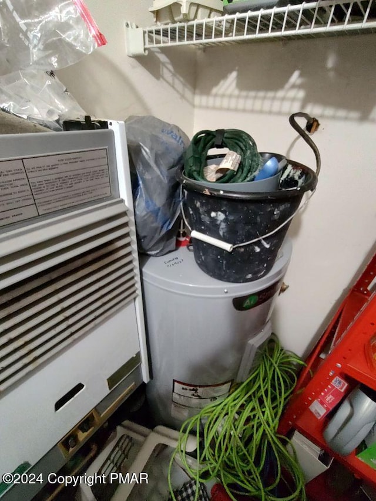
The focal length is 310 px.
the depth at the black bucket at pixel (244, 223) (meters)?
About 0.721m.

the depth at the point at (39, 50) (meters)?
About 0.690m.

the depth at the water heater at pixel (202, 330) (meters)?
About 0.891m.

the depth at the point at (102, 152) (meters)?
About 0.642m.

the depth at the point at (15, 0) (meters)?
About 0.652m.

